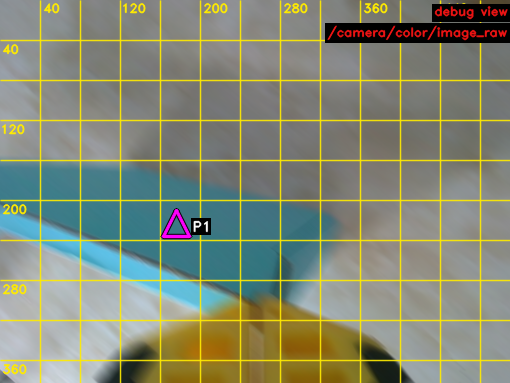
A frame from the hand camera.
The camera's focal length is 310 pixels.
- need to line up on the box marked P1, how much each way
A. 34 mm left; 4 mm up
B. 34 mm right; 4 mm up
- A
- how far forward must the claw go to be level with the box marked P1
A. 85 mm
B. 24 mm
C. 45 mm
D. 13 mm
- C
